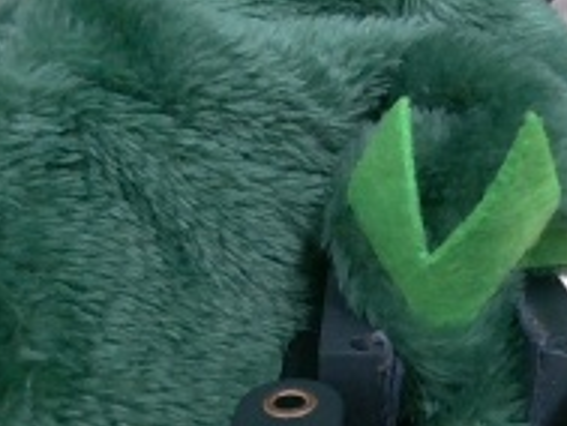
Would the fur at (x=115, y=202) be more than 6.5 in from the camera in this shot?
no
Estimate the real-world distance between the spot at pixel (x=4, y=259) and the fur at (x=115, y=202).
Around 14 mm.
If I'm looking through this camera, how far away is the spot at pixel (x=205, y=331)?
About 81 mm.
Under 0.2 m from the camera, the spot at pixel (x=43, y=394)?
yes
